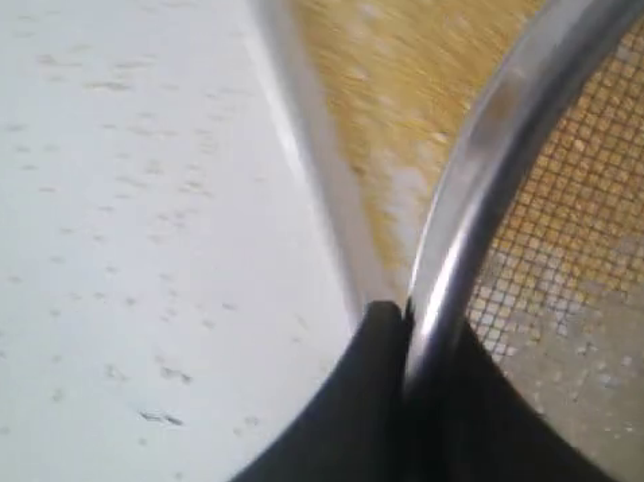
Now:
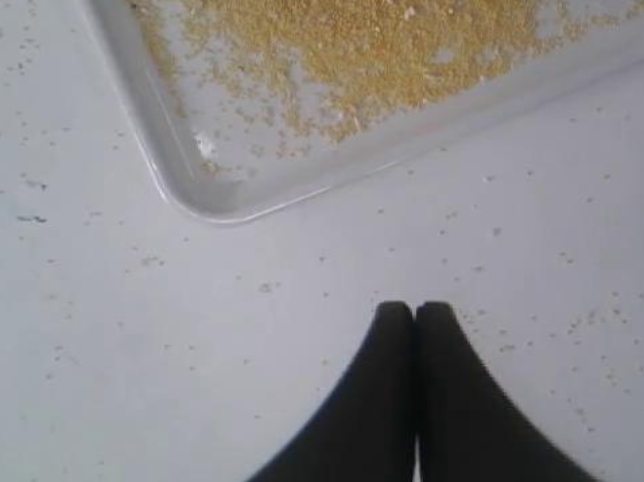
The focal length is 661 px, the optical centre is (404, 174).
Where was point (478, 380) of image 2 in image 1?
on the gripper
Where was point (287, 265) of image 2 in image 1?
out of view
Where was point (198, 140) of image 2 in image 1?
hidden
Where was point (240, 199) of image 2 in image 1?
hidden
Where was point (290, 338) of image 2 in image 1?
out of view
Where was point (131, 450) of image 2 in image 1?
out of view
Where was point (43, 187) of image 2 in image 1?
[186, 380]
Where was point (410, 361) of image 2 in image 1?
on the gripper
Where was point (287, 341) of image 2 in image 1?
out of view
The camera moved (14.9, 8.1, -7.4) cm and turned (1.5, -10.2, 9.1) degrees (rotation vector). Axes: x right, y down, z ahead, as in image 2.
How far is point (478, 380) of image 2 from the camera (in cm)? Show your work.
In image 1: it moves with the camera, so can't triangulate
Depth by eye ≈ 8.9 cm
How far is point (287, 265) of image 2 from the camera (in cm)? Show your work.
In image 1: out of view, so can't triangulate
Depth by eye ≈ 31.6 cm
